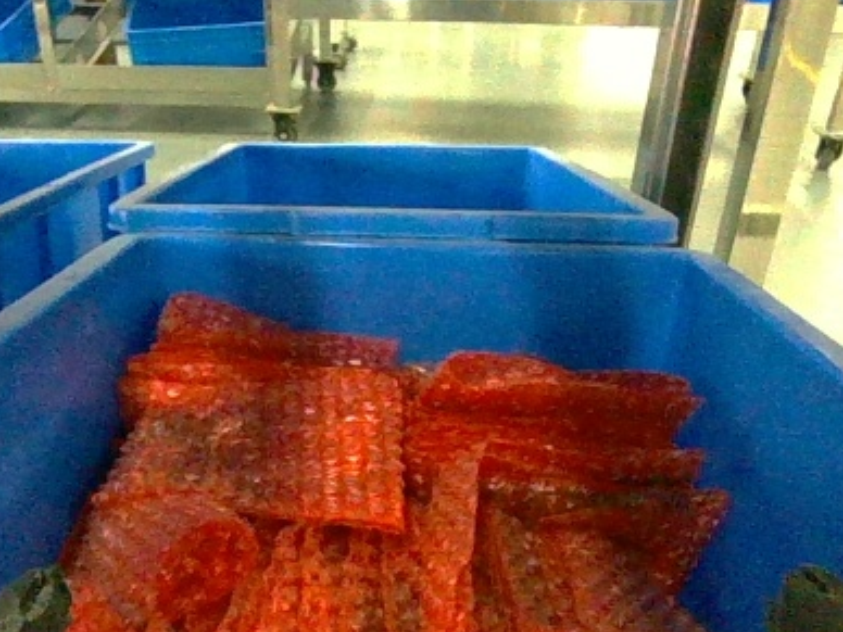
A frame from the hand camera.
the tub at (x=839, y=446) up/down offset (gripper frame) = down 4.2 in
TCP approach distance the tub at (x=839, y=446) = 7.6 in
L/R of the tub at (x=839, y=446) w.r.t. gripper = right
